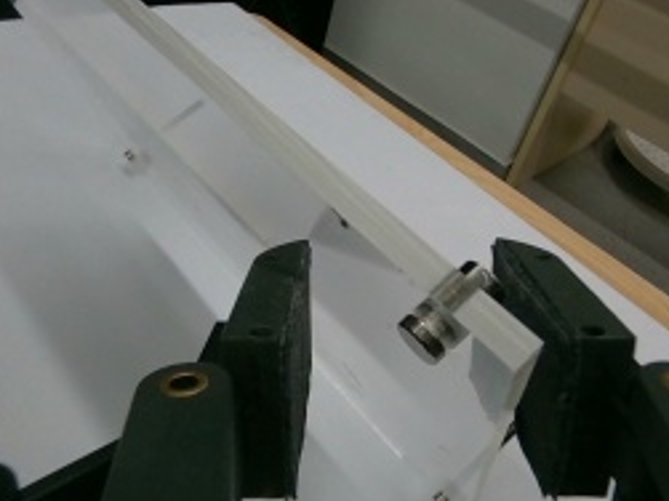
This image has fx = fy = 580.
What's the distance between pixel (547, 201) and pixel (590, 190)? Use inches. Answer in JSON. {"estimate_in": 7.3}
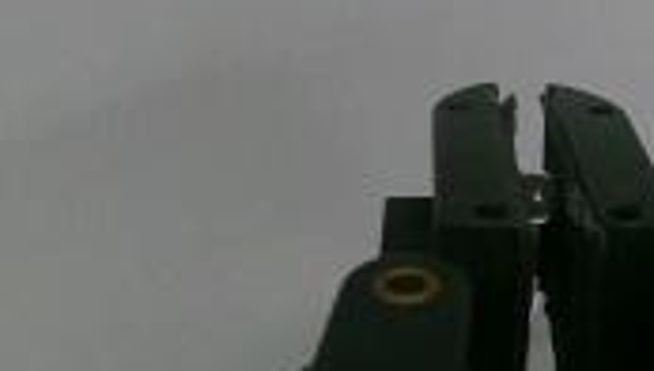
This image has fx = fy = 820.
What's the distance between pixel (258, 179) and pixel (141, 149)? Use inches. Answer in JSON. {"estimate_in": 0.9}
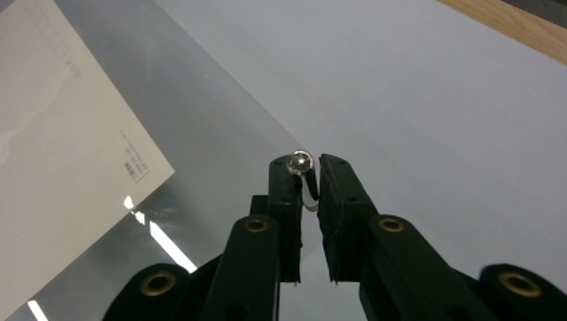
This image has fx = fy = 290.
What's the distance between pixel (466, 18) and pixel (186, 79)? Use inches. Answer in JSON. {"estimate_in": 11.1}
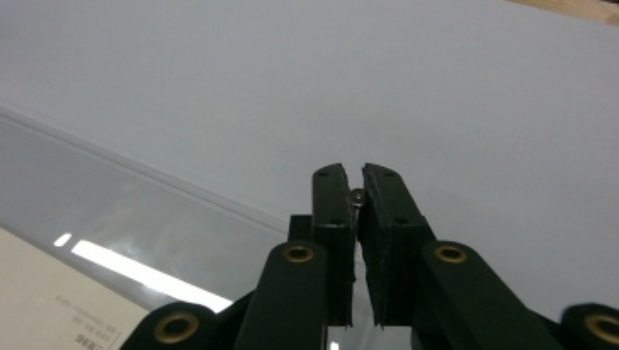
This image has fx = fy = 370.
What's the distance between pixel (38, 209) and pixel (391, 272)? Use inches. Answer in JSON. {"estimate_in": 6.5}
